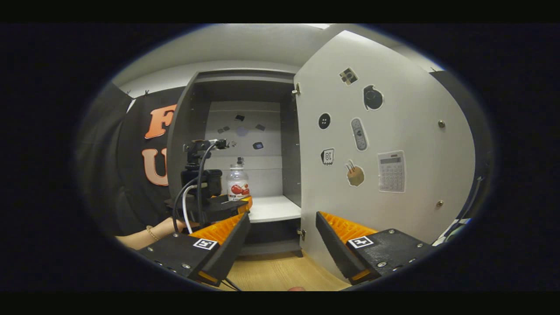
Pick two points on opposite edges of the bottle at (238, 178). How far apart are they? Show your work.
Physical span ≈ 6.5 cm
Opposite edges: (226, 179), (248, 178)
Apparent span = √((248 - 226)² + (179 - 178)²) = 22 px
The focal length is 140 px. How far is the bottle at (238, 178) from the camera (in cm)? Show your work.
Depth = focal length · physical span / apparent span = 140 · 6.5 / 22 = 41.4 cm
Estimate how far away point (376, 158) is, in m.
0.158
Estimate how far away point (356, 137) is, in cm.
19.4
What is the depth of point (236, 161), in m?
0.677
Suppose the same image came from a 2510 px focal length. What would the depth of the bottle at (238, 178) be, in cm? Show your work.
Depth = focal length · physical span / apparent span = 2510 · 6.5 / 22 = 741.6 cm
